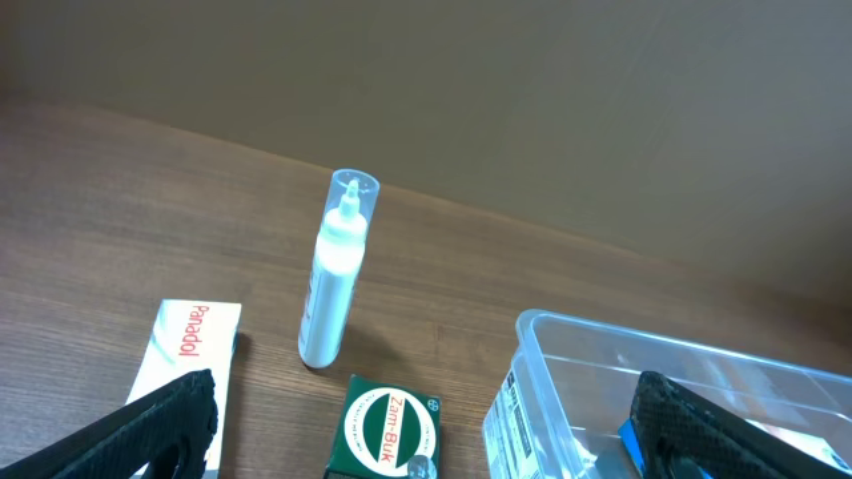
<question>Is the green Zam-Buk box located at (389, 426) located left or right of the gripper in the camera view?</question>
<answer>left</answer>
<question>When the bottle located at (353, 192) is moved to the green Zam-Buk box located at (389, 426), is the motion up or down in the image?</question>
<answer>down</answer>
<question>For lining up with the bottle, which lateral direction is correct for the gripper?</question>
<answer>left</answer>
<question>do the fingertips undershoot the bottle when the gripper goes 20 inches forward?</question>
<answer>no</answer>
